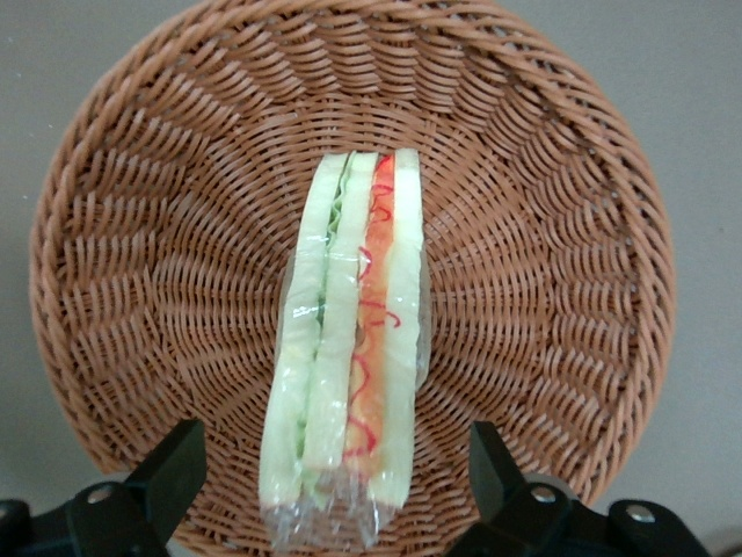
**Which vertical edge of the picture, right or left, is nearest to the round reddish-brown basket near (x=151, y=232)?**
left

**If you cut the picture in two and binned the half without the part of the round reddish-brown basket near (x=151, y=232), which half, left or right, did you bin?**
right

